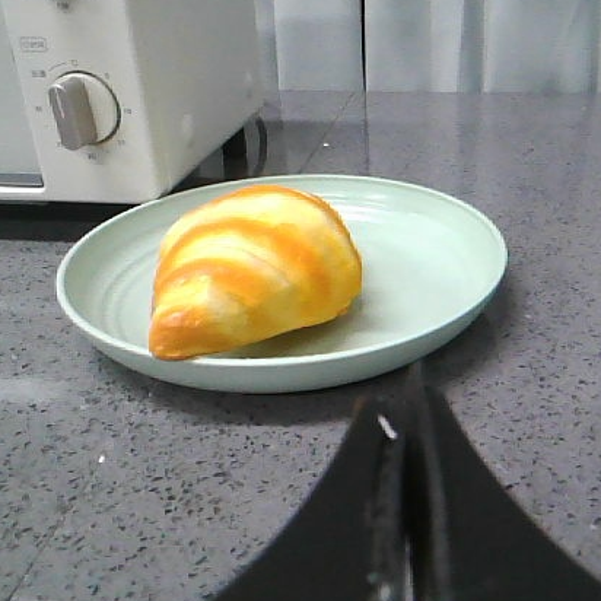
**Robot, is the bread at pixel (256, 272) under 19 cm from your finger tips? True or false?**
True

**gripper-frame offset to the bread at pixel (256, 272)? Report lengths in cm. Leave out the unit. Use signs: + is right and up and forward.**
[-5.2, -2.6, 14.1]

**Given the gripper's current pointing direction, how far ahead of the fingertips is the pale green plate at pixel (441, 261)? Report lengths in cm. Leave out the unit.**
23.9

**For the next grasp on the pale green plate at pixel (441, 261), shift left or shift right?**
right

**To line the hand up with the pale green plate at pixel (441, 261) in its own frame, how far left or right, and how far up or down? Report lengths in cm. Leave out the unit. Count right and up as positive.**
[2.1, -6.0]

